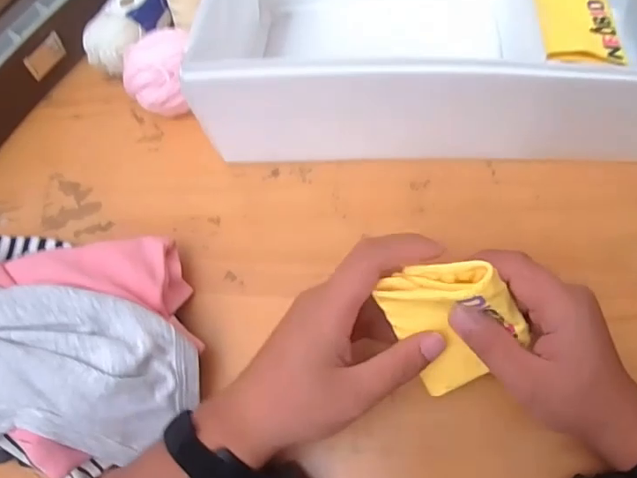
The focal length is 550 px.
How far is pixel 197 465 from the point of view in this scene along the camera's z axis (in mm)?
285

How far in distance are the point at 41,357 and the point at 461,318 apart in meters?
0.274

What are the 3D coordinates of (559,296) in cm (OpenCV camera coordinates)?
(12.8, 3.1, 27.1)

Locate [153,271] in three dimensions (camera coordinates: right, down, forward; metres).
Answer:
(-0.120, 0.023, 0.380)

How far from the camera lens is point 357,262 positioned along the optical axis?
292 millimetres

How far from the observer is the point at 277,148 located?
16.89 inches

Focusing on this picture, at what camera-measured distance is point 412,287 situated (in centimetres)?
29.5

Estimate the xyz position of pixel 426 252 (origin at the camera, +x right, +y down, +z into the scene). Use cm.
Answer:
(6.0, 0.8, 30.1)

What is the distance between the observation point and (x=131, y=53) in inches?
17.17

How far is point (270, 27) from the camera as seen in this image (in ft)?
1.687

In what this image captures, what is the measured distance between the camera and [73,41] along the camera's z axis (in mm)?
514

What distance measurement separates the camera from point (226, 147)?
434 millimetres

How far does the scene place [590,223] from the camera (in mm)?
389
